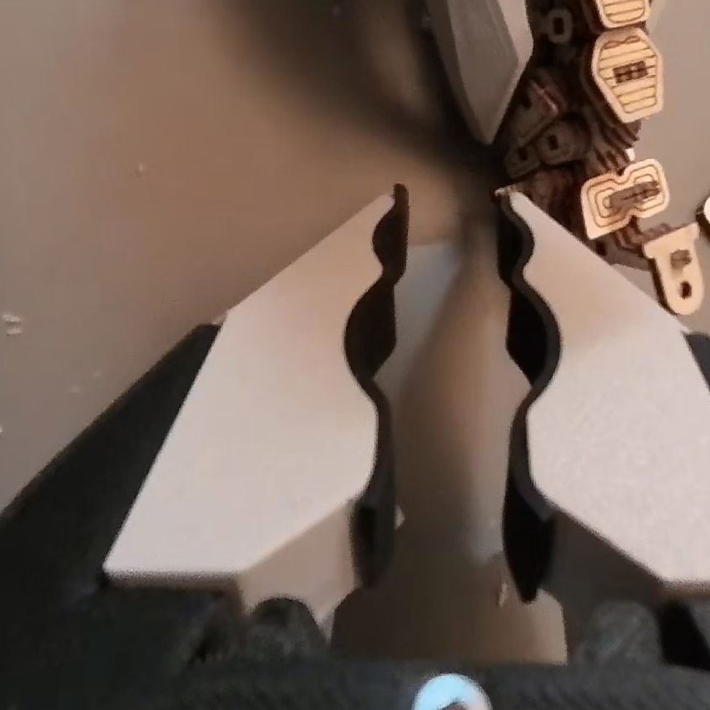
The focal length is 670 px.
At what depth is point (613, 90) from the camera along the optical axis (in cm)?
12.1

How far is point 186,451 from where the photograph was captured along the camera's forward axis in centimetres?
8.2

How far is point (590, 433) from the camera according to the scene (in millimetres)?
77

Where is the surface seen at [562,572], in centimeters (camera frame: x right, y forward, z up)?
(2.3, 7.4, -2.3)

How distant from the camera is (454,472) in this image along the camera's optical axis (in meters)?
0.16

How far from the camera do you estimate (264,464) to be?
7.9 cm

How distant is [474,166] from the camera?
16.0 centimetres

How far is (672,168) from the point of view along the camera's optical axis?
17.3 cm

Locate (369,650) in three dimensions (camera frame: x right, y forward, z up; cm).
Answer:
(0.5, 15.1, -6.0)

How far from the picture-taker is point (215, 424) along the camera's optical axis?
0.08 meters

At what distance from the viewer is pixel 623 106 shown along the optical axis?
0.12m
